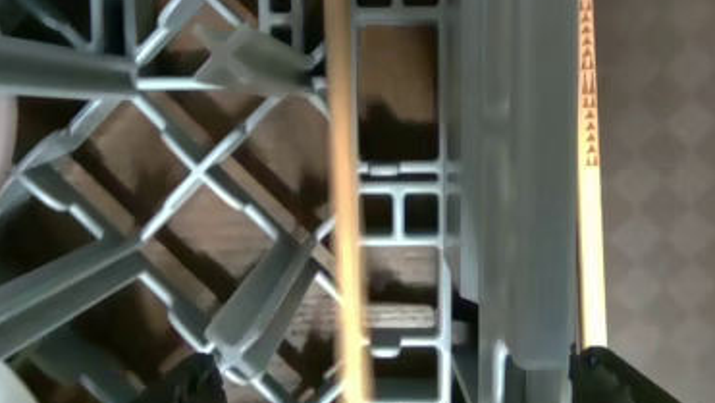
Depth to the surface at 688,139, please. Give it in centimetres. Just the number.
19.2
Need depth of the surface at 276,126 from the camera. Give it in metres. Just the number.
0.193
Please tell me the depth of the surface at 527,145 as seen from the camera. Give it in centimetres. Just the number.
10.2
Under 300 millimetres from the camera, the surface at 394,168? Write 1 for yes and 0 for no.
1
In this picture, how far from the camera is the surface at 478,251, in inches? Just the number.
5.4
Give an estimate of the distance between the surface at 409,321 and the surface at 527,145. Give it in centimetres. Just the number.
10.9
